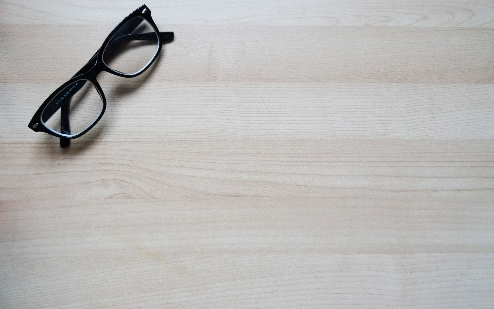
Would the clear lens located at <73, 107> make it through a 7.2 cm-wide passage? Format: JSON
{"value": true}
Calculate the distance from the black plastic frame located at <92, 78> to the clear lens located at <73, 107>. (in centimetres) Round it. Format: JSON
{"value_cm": 3}
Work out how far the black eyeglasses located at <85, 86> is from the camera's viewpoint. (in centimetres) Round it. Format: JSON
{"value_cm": 36}
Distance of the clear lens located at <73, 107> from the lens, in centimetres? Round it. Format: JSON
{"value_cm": 35}
